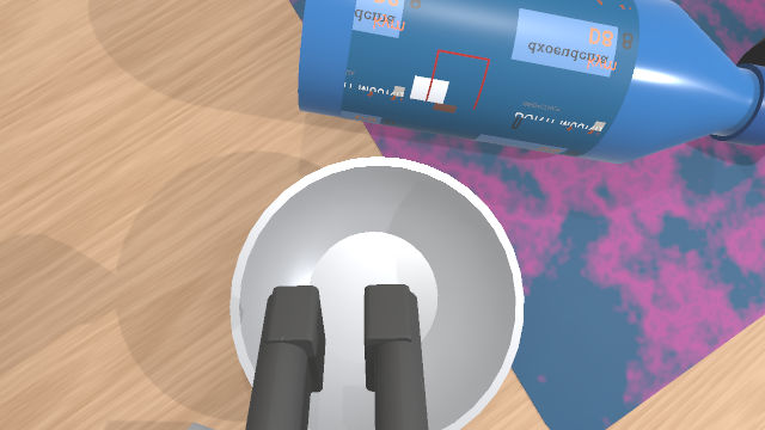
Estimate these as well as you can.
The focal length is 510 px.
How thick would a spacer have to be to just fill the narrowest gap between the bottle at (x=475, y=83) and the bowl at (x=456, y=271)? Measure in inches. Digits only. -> 0.5
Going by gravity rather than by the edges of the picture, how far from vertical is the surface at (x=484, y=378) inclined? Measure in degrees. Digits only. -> 18
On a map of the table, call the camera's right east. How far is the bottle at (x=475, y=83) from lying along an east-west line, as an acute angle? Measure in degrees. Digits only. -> 8
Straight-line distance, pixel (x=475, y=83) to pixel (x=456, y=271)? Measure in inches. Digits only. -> 2.9
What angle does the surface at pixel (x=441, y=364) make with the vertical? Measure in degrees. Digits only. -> 43
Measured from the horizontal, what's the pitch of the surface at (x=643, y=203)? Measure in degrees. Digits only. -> 0
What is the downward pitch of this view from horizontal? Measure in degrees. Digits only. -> 81
